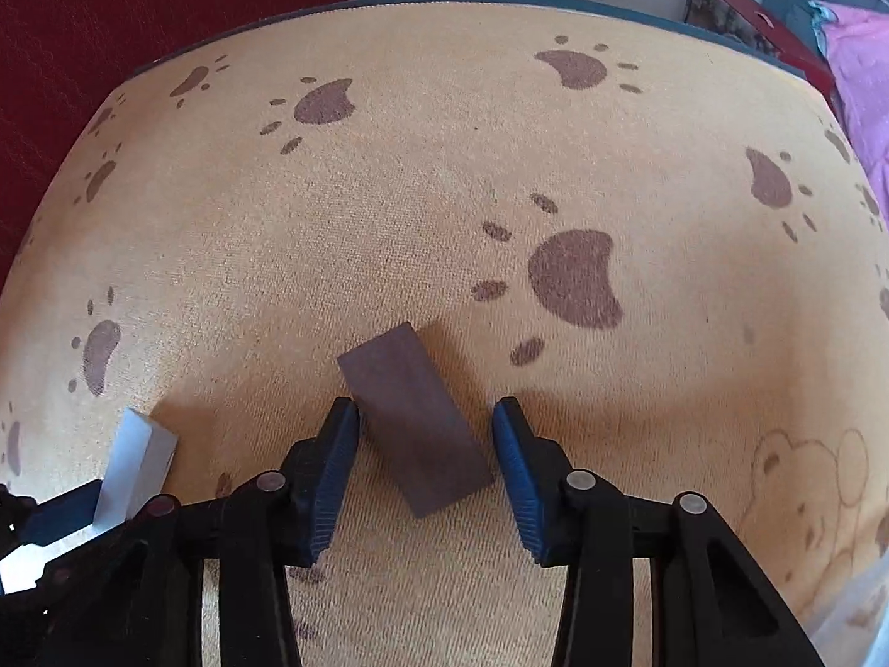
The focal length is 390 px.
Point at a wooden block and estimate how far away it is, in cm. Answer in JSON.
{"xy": [431, 450], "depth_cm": 11.2}
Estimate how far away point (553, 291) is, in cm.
13.8
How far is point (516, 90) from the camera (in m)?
0.180
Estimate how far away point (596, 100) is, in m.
0.171
